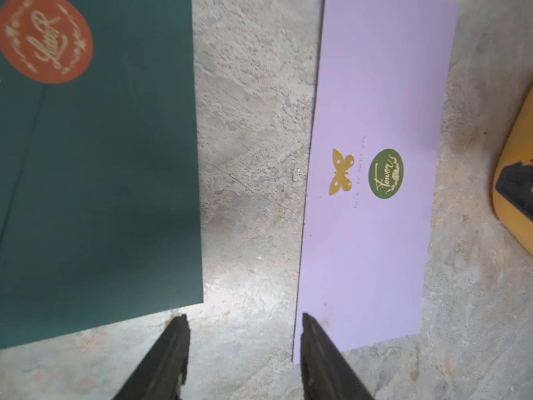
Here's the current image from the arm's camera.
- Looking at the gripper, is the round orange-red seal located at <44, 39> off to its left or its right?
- left
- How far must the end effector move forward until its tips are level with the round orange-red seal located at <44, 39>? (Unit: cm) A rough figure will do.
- approximately 4 centimetres
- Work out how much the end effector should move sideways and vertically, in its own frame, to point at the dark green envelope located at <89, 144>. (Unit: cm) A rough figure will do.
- 6 centimetres to the left, then 5 centimetres up
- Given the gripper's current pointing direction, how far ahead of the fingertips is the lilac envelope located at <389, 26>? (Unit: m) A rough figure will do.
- approximately 0.11 metres
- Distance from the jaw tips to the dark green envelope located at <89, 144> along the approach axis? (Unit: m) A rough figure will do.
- approximately 0.04 metres
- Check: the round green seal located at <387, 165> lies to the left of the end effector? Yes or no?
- no
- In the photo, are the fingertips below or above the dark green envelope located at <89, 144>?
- below
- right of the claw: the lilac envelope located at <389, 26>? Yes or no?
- yes
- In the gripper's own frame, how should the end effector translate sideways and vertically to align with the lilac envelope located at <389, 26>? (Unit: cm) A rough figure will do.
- 8 centimetres to the right, then 9 centimetres up
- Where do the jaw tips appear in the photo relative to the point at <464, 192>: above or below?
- below
